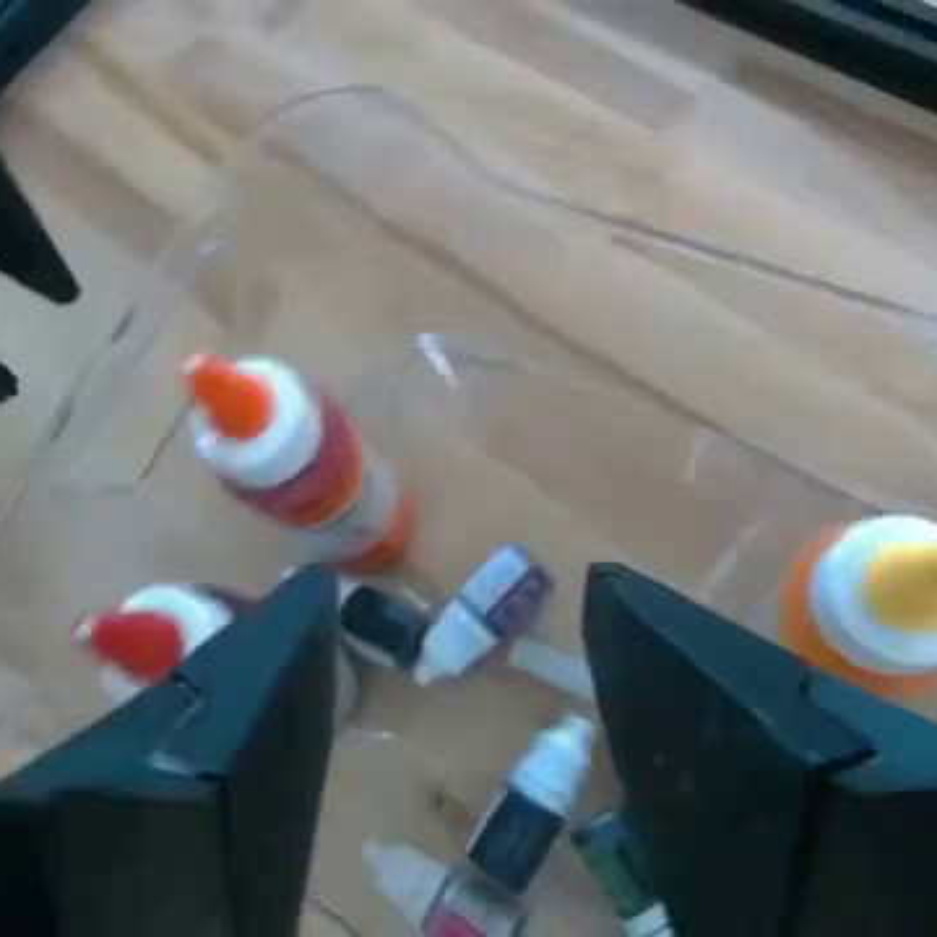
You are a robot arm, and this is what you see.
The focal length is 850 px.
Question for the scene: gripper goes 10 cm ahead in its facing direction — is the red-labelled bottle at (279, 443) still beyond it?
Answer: nope
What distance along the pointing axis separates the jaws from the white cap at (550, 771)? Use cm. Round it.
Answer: 9 cm from the fingertips.
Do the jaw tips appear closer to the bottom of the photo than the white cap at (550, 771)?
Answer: Nope.
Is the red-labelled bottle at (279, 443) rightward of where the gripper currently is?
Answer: nope
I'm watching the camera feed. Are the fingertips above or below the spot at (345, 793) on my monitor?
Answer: The fingertips appear above the spot at (345, 793) in the photo.
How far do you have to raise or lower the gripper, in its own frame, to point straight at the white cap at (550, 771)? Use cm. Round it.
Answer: Move the gripper 10 cm down.
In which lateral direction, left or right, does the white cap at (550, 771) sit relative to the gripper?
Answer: The answer is right.
